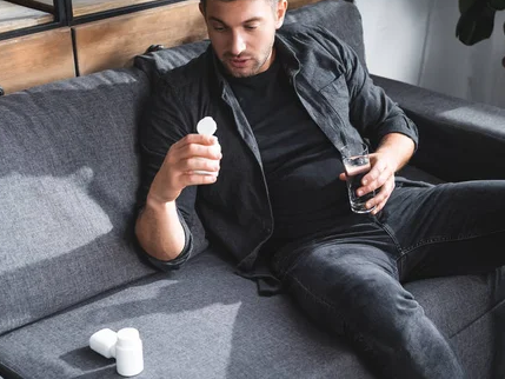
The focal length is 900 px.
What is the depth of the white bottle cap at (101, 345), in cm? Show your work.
Endpoints: (107, 328), (107, 358)
True size ≈ 5.6 cm
Size in the image = 358 − 328 = 30 px
Depth = focal length × true size / size in the image = 900 × 5.6 / 30 = 168.0 cm
